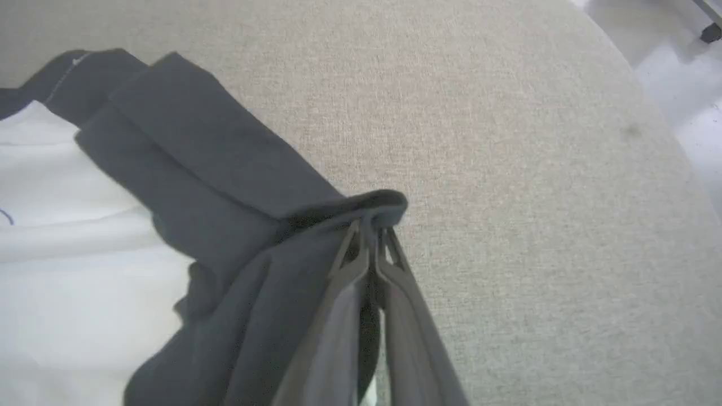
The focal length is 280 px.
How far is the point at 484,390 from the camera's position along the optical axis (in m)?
0.124

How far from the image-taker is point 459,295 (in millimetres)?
141

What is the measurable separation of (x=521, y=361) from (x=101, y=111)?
0.836ft

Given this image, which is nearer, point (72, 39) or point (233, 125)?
point (233, 125)

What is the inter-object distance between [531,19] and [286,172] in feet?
0.872

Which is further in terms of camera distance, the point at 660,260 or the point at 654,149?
the point at 654,149

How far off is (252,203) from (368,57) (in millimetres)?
134

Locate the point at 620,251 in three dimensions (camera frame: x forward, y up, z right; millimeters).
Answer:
(154, -28, 150)

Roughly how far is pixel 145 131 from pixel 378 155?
128 mm

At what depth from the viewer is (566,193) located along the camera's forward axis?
0.168 metres

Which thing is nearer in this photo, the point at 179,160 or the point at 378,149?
the point at 179,160

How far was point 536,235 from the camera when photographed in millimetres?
154

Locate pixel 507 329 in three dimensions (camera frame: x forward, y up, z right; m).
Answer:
(0.135, -0.063, 0.073)

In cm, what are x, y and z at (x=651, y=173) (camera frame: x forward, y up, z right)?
(18.5, 2.0, 20.4)

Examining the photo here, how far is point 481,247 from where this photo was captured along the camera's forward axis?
0.493ft

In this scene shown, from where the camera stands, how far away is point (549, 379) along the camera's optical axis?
126mm

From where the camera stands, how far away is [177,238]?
133 millimetres

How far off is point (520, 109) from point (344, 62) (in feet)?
0.417

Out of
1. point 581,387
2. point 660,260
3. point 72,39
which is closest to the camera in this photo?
point 581,387

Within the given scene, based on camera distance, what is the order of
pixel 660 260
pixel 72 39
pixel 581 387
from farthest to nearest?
pixel 72 39
pixel 660 260
pixel 581 387

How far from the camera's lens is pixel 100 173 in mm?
149

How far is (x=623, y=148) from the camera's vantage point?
19.2 cm

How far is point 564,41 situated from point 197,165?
1.014 feet
